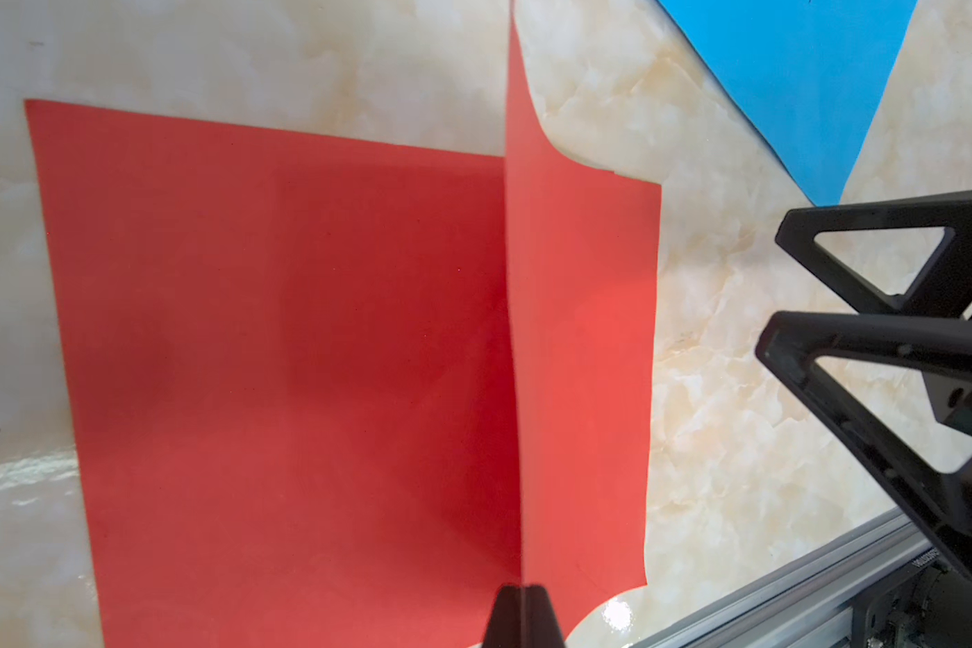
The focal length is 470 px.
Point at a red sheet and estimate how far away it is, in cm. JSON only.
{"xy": [282, 274], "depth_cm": 15.1}
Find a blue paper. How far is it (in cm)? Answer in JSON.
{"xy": [791, 17], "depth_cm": 25.2}
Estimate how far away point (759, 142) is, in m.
0.25
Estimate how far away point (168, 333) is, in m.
0.14
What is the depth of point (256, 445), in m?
0.15
